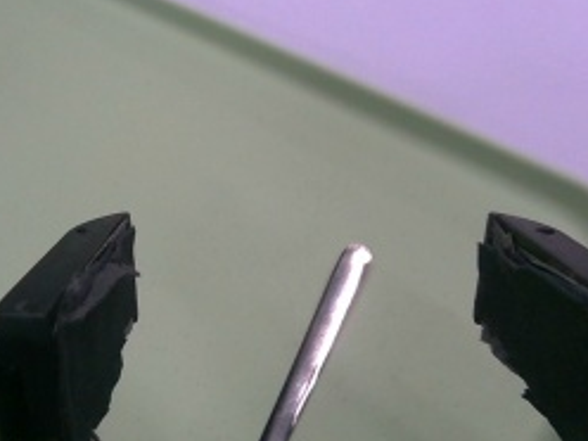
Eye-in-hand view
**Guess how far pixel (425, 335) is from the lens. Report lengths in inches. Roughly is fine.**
About 7 inches.

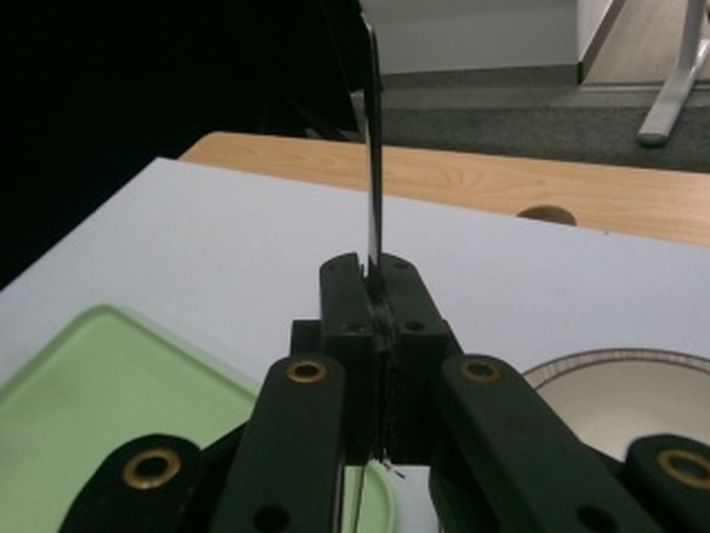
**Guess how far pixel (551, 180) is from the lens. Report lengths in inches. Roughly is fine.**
About 17 inches.

